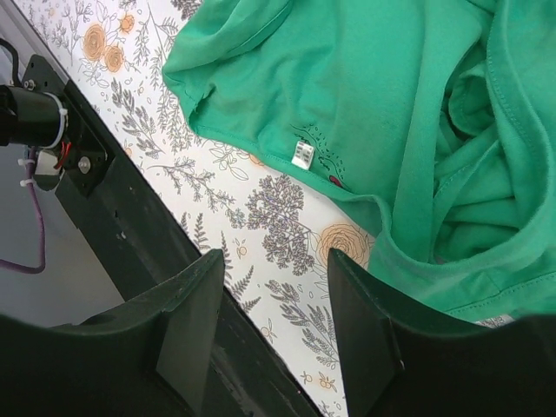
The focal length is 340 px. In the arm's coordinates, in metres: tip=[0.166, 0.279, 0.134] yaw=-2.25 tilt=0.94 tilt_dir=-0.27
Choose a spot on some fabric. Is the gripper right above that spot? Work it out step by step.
Fabric: pixel (421, 100)
Spot straight below the gripper: (354, 233)
Gap right in the image ~ 0.054 m
Gap up in the image ~ 0.072 m
Image right, in the arm's axes = (cos(yaw), sin(yaw)) = (cos(-2.25), sin(-2.25)) = (-0.628, -0.778)
Image up, in the arm's axes = (-sin(yaw), cos(yaw)) = (0.778, -0.628)
Move = gap right * image right + gap up * image up = 0.054 * (-0.628, -0.778) + 0.072 * (0.778, -0.628) = (0.022, -0.087) m
Target = tip + move = (0.166, 0.279) + (0.022, -0.087) = (0.188, 0.192) m
Distance to move = sqrt(0.022**2 + (-0.087)**2) = 0.090 m
Lined up (within 0.02 m)? 0.090 >= 0.02, so no
